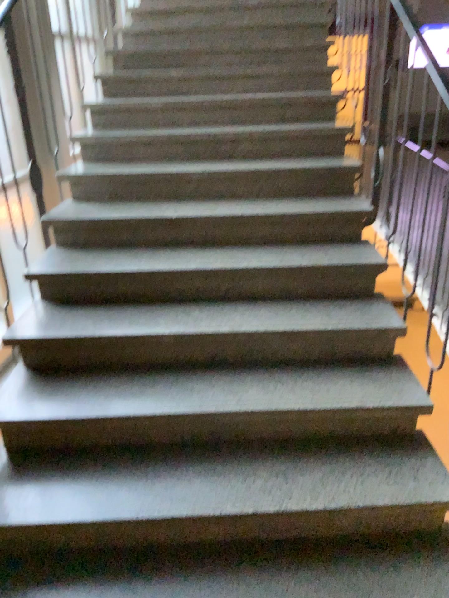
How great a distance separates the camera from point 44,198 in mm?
3518

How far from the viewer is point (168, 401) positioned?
1823 mm

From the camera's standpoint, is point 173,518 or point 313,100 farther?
point 313,100

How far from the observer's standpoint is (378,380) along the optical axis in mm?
1914

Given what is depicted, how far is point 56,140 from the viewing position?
10.9ft

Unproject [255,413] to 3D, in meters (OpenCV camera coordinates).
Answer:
(0.11, 0.43, 1.79)

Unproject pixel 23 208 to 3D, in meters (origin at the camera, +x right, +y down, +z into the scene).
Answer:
(-0.88, -0.37, 2.20)

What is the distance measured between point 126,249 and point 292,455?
1259 mm

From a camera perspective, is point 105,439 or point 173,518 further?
point 105,439

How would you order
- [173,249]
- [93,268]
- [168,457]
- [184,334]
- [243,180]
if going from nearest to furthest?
[168,457], [184,334], [93,268], [173,249], [243,180]

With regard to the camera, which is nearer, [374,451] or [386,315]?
[374,451]

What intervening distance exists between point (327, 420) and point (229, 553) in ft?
1.85

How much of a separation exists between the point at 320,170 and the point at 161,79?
137cm

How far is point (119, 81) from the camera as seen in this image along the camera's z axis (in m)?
3.44

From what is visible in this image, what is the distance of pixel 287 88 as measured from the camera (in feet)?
10.3

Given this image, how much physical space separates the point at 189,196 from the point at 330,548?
1.81m

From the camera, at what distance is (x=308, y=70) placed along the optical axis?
3217 mm

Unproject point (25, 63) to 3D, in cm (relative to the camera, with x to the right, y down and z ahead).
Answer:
(-125, -145, 317)

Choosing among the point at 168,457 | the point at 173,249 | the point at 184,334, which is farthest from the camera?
the point at 173,249

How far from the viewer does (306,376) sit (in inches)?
77.3

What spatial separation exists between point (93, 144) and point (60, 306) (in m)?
1.18

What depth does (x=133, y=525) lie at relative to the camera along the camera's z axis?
1.60 meters

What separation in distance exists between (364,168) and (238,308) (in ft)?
3.31
